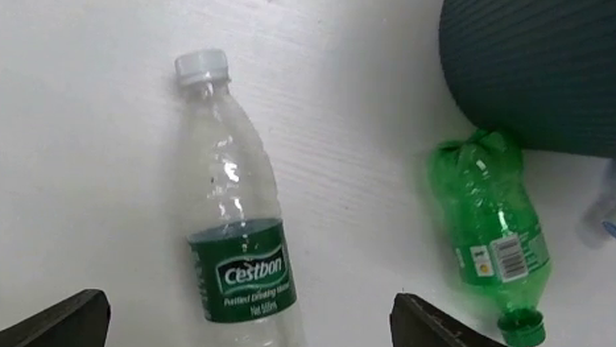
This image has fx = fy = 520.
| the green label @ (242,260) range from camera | 32 centimetres. |
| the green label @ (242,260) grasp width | 6 centimetres. |
